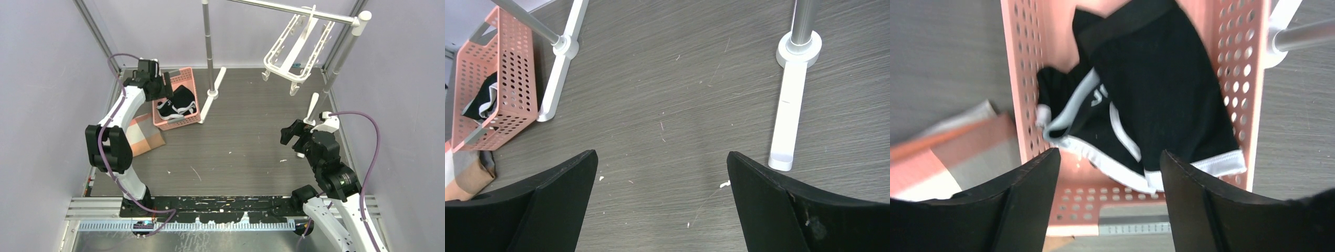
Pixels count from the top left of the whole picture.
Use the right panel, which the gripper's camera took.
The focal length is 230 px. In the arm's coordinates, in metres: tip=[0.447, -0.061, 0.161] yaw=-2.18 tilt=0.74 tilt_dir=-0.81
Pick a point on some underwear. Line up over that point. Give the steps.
Underwear: at (1162, 89)
Going straight down, the gripper lands at: (1093, 130)
Gap right in the picture ≈ 0.067 m
Gap up in the picture ≈ 0.043 m
Picture right, in the arm's axes = (cos(yaw), sin(yaw)) = (cos(-2.18), sin(-2.18)) = (-0.572, -0.820)
Picture up, in the arm's axes = (-sin(yaw), cos(yaw)) = (0.820, -0.572)
Move = gap right × picture right + gap up × picture up = 0.067 × (-0.572, -0.820) + 0.043 × (0.820, -0.572) = (-0.003, -0.080) m
Goal = tip + move = (0.447, -0.061) + (-0.003, -0.080) = (0.444, -0.141) m
Length of the move = √((-0.003)² + (-0.080)²) = 0.080 m
Lined up before the move (within 0.02 m)? 0.080 ≥ 0.02, so no
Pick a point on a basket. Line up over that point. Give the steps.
Basket: at (1016, 79)
Going straight down, the gripper lands at: (1093, 130)
Gap right in the picture ≈ -0.067 m
Gap up in the picture ≈ 0.052 m
Picture right, in the arm's axes = (cos(yaw), sin(yaw)) = (cos(-2.18), sin(-2.18)) = (-0.572, -0.820)
Picture up, in the arm's axes = (-sin(yaw), cos(yaw)) = (0.820, -0.572)
Move = gap right × picture right + gap up × picture up = -0.067 × (-0.572, -0.820) + 0.052 × (0.820, -0.572) = (0.081, 0.025) m
Goal = tip + move = (0.447, -0.061) + (0.081, 0.025) = (0.528, -0.036) m
Length of the move = √(0.081² + 0.025²) = 0.085 m
Lined up before the move (within 0.02 m)? 0.085 ≥ 0.02, so no
